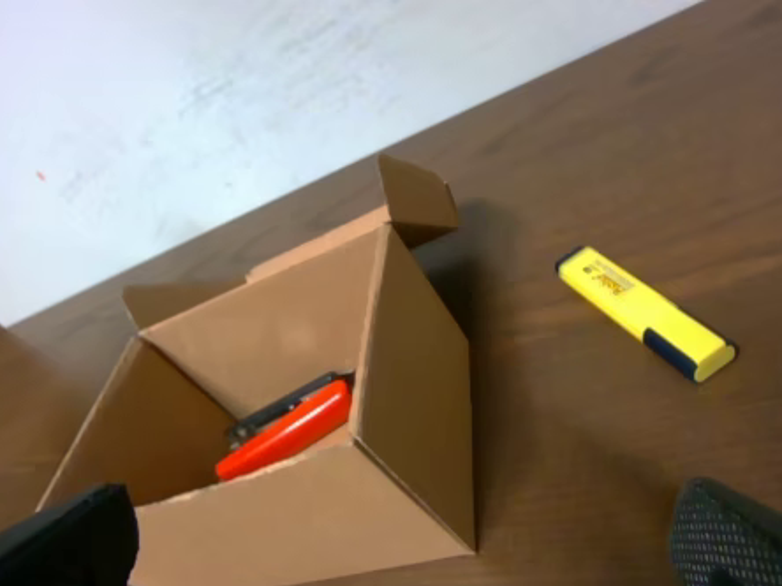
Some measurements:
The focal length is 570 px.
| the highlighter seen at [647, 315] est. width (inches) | 1.0 |
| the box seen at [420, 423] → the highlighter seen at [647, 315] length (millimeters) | 124 |
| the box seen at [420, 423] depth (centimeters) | 24.7 |
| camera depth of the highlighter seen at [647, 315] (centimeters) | 27.6 |
